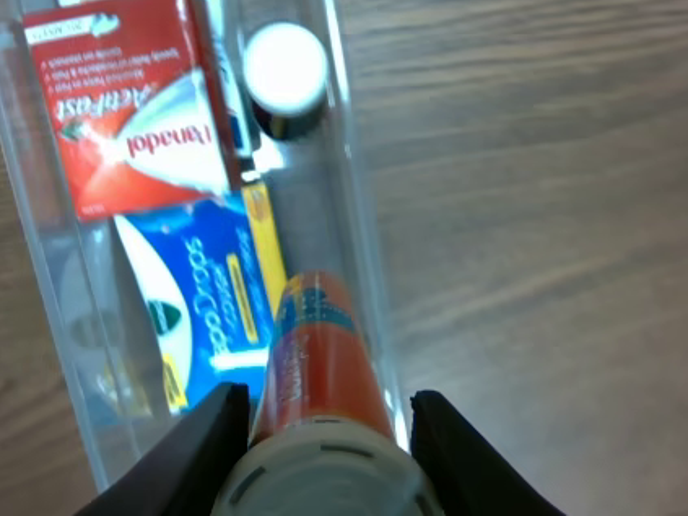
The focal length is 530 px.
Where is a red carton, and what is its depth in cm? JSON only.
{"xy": [121, 49], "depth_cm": 21.4}
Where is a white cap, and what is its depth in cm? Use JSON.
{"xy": [327, 469], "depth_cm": 6.5}
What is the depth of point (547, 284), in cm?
31.6
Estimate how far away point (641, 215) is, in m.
0.31
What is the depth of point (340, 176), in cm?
30.2
